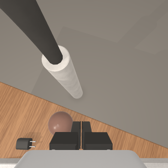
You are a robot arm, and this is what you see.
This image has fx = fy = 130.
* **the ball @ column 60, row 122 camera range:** 32.4 centimetres
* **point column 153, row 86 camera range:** 104.0 centimetres
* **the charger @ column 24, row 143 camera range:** 35.4 centimetres
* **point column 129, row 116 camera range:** 99.6 centimetres
